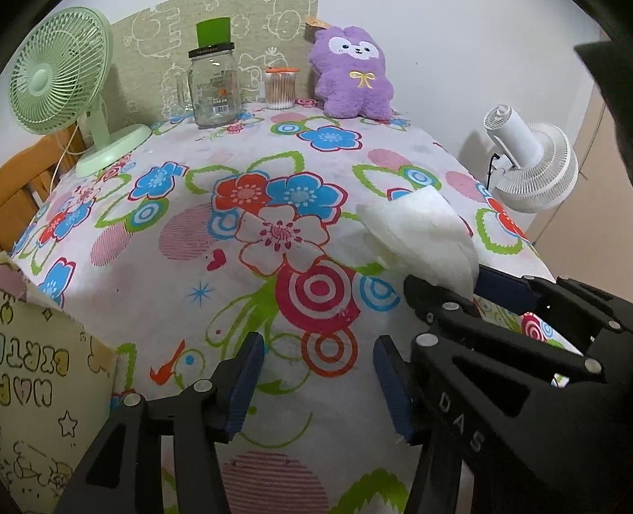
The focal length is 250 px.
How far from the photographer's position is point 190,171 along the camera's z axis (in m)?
0.245

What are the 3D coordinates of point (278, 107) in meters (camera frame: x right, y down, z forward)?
(-0.069, -0.275, 0.399)

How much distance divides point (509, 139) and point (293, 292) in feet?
1.976

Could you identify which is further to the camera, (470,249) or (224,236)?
(224,236)

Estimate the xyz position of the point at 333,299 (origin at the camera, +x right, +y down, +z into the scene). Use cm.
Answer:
(1.0, 2.5, 14.7)

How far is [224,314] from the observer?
13.7cm

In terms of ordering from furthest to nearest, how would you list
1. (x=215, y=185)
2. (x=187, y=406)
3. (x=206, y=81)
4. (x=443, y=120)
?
1. (x=443, y=120)
2. (x=206, y=81)
3. (x=215, y=185)
4. (x=187, y=406)

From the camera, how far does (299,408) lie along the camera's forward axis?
4.15 inches

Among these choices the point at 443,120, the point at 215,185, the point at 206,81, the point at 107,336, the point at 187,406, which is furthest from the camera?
the point at 443,120

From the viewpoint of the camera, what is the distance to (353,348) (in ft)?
0.418

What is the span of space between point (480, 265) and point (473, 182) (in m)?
0.195

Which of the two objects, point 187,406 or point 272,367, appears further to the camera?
point 272,367

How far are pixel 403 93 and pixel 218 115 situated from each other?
416mm

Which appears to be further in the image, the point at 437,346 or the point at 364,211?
the point at 364,211

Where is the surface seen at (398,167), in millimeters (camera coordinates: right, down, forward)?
(92, -101, 260)

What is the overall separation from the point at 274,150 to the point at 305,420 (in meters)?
0.271

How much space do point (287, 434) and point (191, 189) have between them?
0.735ft

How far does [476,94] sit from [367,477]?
781 millimetres

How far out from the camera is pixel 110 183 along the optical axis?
248 millimetres

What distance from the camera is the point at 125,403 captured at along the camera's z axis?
5.8cm

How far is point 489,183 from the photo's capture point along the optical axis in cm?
51.3

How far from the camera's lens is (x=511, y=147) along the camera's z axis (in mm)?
419

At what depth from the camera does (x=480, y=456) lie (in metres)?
0.034
